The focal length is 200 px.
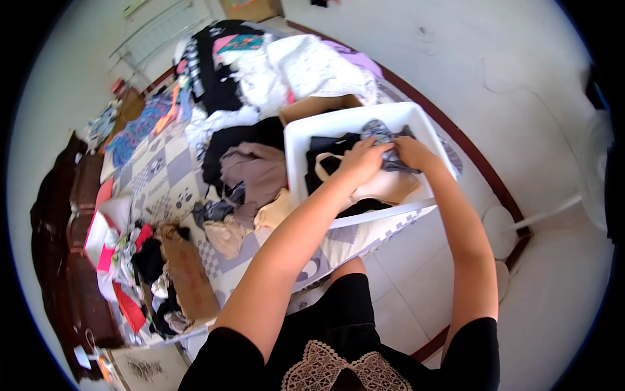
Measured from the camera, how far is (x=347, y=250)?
63.4cm

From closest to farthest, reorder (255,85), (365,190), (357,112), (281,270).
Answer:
(281,270)
(365,190)
(357,112)
(255,85)

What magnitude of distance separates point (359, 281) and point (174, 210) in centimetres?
88.1

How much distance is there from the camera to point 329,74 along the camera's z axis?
0.652 meters

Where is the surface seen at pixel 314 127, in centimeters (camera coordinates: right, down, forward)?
(0.3, -17.0, 50.0)

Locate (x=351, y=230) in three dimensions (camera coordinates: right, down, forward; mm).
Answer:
(123, 122, 637)

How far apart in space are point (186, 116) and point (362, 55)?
40.72 inches

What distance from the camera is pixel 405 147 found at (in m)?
0.411

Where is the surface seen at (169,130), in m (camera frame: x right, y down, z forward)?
(-0.897, -0.388, 0.964)

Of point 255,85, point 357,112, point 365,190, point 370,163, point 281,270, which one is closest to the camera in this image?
point 281,270

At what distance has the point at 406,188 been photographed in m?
0.447

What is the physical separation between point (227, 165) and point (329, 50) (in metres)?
0.591

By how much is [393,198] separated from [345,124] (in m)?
0.229

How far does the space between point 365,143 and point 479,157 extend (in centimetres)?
116.5

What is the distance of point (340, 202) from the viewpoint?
36.0cm

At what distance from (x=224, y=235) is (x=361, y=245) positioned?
47.6 centimetres

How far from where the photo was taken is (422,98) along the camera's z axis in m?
1.261

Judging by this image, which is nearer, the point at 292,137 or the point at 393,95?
the point at 292,137

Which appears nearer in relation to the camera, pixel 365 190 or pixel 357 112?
pixel 365 190

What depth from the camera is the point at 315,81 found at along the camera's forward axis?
26.49 inches

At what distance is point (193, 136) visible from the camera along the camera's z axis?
91.1 centimetres

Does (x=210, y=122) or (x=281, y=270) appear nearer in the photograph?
(x=281, y=270)

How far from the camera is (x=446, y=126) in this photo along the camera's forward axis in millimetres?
1170
